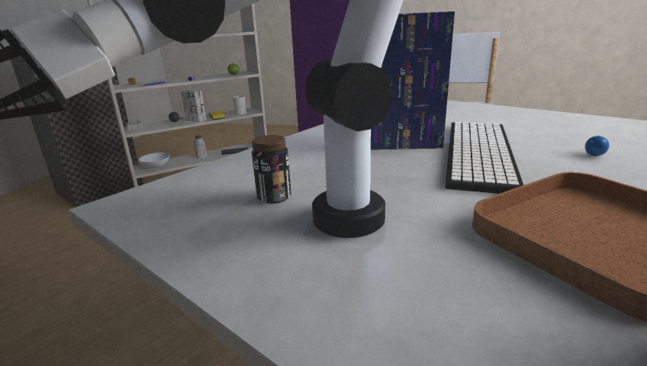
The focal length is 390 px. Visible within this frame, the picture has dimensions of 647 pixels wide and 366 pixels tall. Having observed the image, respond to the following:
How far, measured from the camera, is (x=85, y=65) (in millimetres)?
385

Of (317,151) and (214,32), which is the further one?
(317,151)

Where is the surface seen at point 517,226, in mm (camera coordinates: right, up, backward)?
(284, -64, -570)

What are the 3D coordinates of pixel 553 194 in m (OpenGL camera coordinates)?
(0.390, -0.020, -0.662)

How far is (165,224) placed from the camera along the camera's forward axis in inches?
24.63

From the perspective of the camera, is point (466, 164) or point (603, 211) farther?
point (466, 164)

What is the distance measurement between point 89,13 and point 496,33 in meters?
2.236

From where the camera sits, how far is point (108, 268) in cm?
169.8

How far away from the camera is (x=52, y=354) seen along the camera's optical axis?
1260mm

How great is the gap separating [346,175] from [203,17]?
0.267 meters

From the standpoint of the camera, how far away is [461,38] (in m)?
2.219

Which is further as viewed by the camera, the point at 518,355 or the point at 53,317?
the point at 53,317

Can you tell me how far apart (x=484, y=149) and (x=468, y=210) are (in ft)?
0.894

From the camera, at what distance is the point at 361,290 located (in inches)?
18.02

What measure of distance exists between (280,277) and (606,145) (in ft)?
2.423

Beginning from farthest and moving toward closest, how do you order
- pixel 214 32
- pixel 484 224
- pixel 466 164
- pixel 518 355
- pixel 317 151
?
pixel 317 151 → pixel 466 164 → pixel 484 224 → pixel 214 32 → pixel 518 355

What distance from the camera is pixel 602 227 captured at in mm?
559

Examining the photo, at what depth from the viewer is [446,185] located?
0.703 m

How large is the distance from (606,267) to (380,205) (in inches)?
11.35

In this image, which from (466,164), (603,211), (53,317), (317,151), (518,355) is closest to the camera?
(518,355)

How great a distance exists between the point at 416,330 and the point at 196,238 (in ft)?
1.135

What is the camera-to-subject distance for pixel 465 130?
98.5 centimetres

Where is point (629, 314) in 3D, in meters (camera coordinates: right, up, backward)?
(0.316, -0.136, -0.403)
